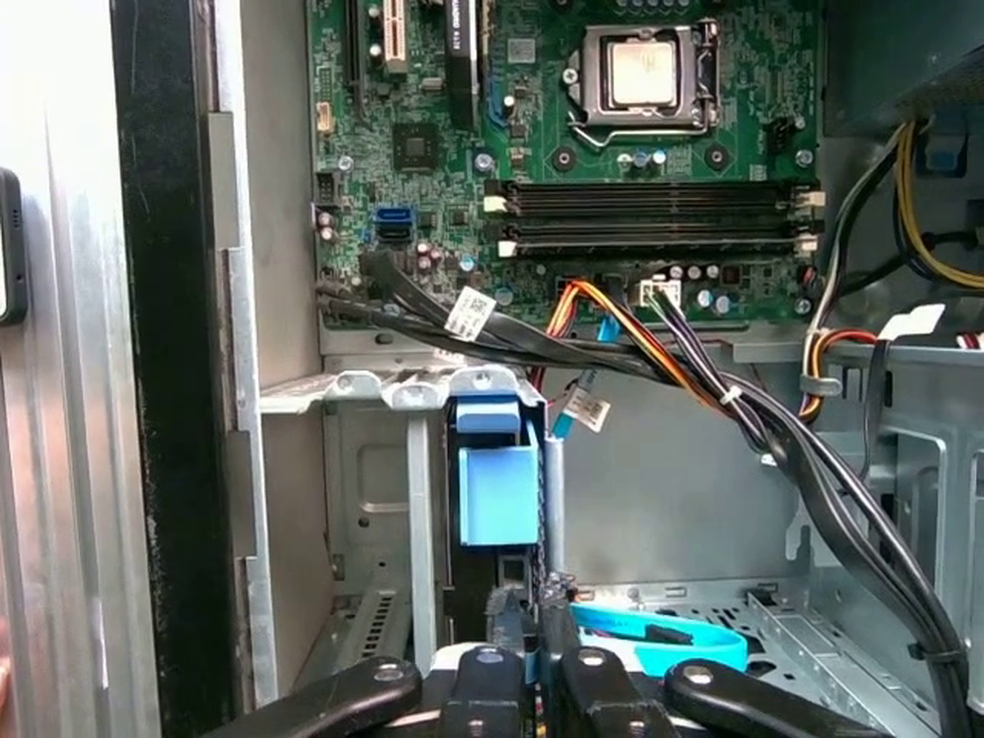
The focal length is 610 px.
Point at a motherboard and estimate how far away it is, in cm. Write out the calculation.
Position in the image: (525, 146)
Endpoints: (315, 163), (815, 163)
Size in the image = 815 − 315 = 500 px
Real size ≈ 24.3 cm
Depth = focal length × real size ÷ size in the image = 610 × 24.3 ÷ 500 = 29.6 cm
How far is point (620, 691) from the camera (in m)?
0.095
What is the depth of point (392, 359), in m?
0.308
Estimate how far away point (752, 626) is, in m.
0.298
